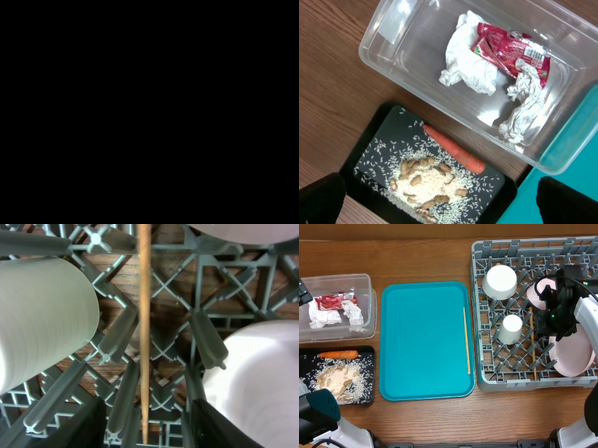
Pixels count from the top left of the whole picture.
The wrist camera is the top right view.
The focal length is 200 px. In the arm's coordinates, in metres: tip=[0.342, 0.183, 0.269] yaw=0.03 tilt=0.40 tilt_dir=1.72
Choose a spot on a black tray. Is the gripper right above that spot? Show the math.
Black tray: pixel (376, 134)
Spot straight below the gripper: (449, 123)
Gap right in the picture ~ -0.135 m
Gap up in the picture ~ -0.023 m
Picture right, in the arm's axes = (cos(yaw), sin(yaw)) = (cos(0.03), sin(0.03)) = (1.000, 0.030)
Picture up, in the arm's axes = (-sin(yaw), cos(yaw)) = (-0.030, 1.000)
Move = gap right * picture right + gap up * picture up = -0.135 * (1.000, 0.030) + (-0.023) * (-0.030, 1.000) = (-0.134, -0.027) m
New position = tip + move = (0.342, 0.183) + (-0.134, -0.027) = (0.208, 0.156) m
Distance to move = sqrt((-0.134)**2 + (-0.027)**2) = 0.137 m
Lined up (within 0.02 m)? 0.137 >= 0.02, so no
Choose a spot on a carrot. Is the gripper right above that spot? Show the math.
Carrot: pixel (453, 152)
Spot straight below the gripper: (449, 123)
Gap right in the picture ~ 0.009 m
Gap up in the picture ~ -0.048 m
Picture right, in the arm's axes = (cos(yaw), sin(yaw)) = (cos(0.03), sin(0.03)) = (1.000, 0.030)
Picture up, in the arm's axes = (-sin(yaw), cos(yaw)) = (-0.030, 1.000)
Move = gap right * picture right + gap up * picture up = 0.009 * (1.000, 0.030) + (-0.048) * (-0.030, 1.000) = (0.010, -0.048) m
New position = tip + move = (0.342, 0.183) + (0.010, -0.048) = (0.352, 0.135) m
Distance to move = sqrt(0.010**2 + (-0.048)**2) = 0.049 m
Lined up (within 0.02 m)? 0.049 >= 0.02, so no
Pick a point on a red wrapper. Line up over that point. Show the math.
Red wrapper: pixel (509, 50)
Spot straight below the gripper: (449, 123)
Gap right in the picture ~ 0.094 m
Gap up in the picture ~ 0.118 m
Picture right, in the arm's axes = (cos(yaw), sin(yaw)) = (cos(0.03), sin(0.03)) = (1.000, 0.030)
Picture up, in the arm's axes = (-sin(yaw), cos(yaw)) = (-0.030, 1.000)
Move = gap right * picture right + gap up * picture up = 0.094 * (1.000, 0.030) + 0.118 * (-0.030, 1.000) = (0.090, 0.121) m
New position = tip + move = (0.342, 0.183) + (0.090, 0.121) = (0.432, 0.304) m
Distance to move = sqrt(0.090**2 + 0.121**2) = 0.151 m
Already lined up (within 0.02 m)? 0.151 >= 0.02, so no
